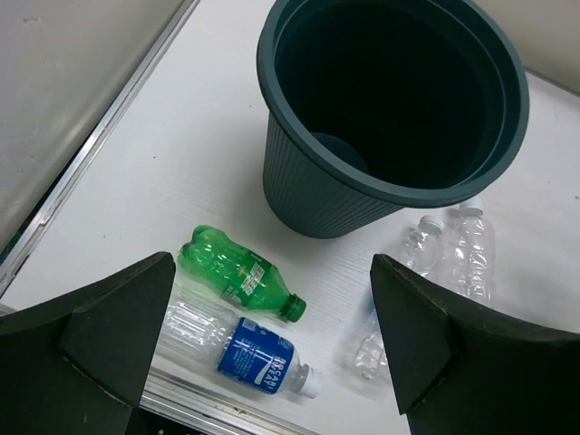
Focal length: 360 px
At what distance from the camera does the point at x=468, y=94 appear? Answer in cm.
34.4 centimetres

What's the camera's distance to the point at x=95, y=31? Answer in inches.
16.7 inches

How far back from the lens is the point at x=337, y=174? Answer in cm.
24.6 centimetres

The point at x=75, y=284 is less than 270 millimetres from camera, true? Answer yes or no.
No

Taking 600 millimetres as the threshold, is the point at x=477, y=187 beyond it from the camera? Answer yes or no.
No

